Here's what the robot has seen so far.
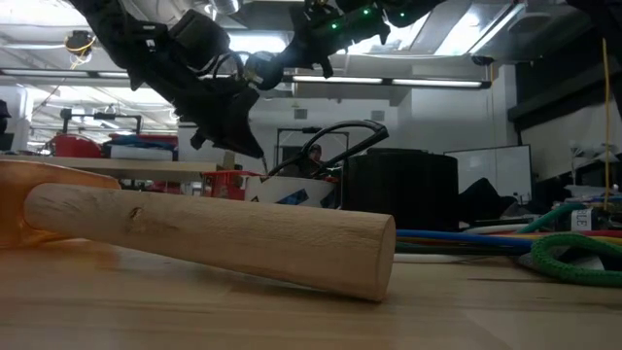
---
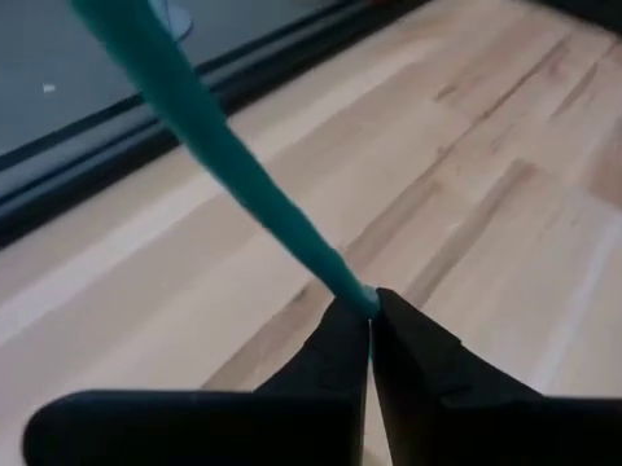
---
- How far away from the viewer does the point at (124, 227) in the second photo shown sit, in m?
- 0.252 meters.
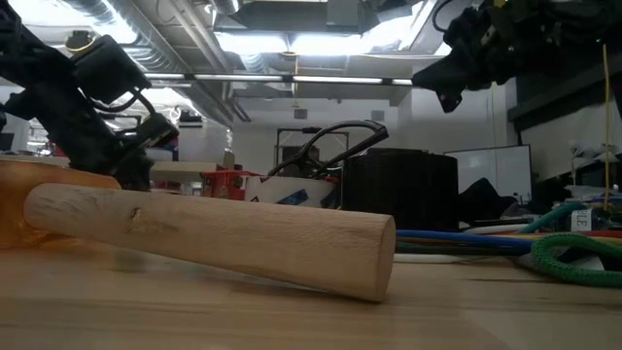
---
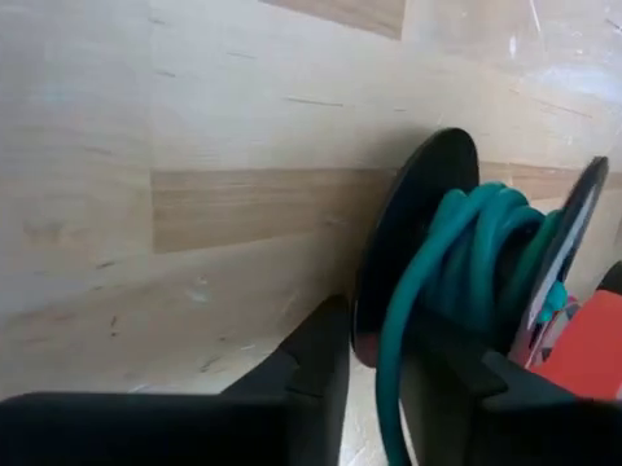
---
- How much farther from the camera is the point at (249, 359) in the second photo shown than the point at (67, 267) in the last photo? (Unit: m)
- 0.146 meters.
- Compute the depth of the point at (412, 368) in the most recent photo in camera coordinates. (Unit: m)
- 0.080 meters.
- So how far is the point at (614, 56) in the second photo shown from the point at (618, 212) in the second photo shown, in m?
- 0.243 meters.
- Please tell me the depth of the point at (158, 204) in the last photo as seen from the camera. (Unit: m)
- 0.069 meters.
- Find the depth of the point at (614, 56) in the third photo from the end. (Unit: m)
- 0.433 meters.
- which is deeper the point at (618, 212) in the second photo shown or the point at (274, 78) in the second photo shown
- The point at (274, 78) in the second photo shown.
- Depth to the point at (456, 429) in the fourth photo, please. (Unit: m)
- 0.060 meters.
